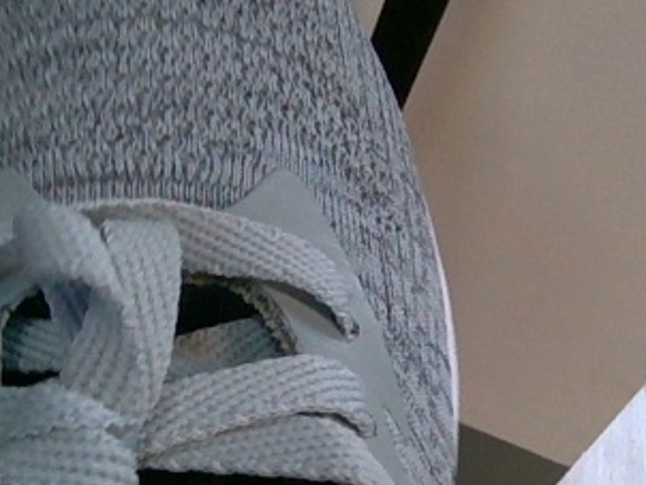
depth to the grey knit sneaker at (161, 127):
5 inches
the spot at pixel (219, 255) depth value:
4 inches
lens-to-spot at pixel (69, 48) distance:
5 inches
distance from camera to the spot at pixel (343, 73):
6 inches
